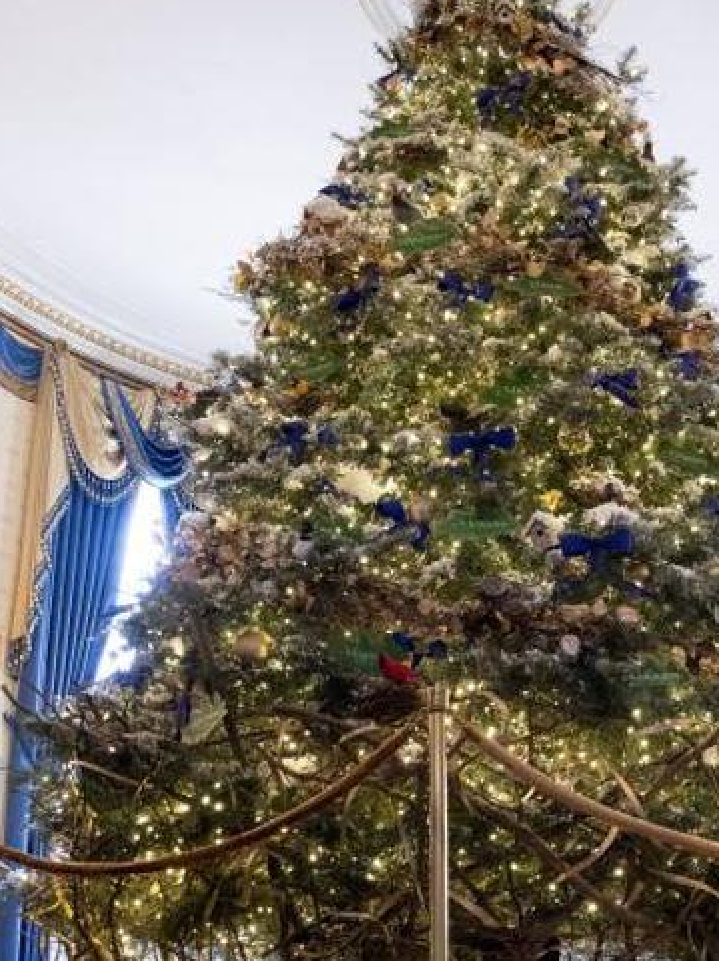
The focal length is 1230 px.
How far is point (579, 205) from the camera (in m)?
4.348
